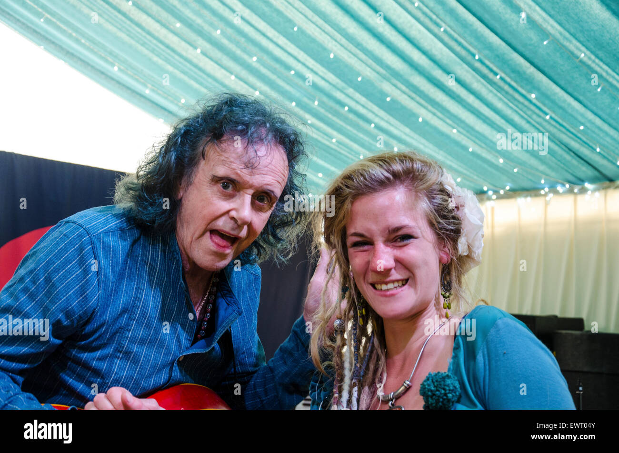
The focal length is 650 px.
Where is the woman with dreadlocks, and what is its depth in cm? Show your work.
Pixel: (416, 301)
Edge pixels: (344, 173), (477, 408)
Apparent span = √((477 − 344)² + (408 − 173)²) = 270 px
Actual span ≈ 40.8 cm
Depth = focal length × actual span / apparent span = 650 × 40.8 / 270 = 98.2 cm
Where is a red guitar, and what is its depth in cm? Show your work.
Pixel: (184, 398)
Edge pixels: (51, 405), (221, 398)
Apparent span = √((221 − 51)² + (405 − 398)²) = 170 px
Actual span ≈ 26.8 cm
Depth = focal length × actual span / apparent span = 650 × 26.8 / 170 = 102.5 cm
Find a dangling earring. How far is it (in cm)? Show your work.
Pixel: (445, 289)
Edge pixels: (445, 264), (447, 318)
Apparent span = √((447 − 445)² + (318 − 264)²) = 54 px
Actual span ≈ 8.4 cm
Depth = focal length × actual span / apparent span = 650 × 8.4 / 54 = 101.1 cm
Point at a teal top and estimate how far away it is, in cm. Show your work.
Pixel: (492, 366)
Edge pixels: (314, 376), (557, 364)
Apparent span = √((557 − 314)² + (376 − 364)²) = 243 px
Actual span ≈ 32.0 cm
Depth = focal length × actual span / apparent span = 650 × 32.0 / 243 = 85.6 cm
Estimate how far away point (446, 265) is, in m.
1.007
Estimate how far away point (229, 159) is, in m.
1.005
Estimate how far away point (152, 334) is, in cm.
99.8
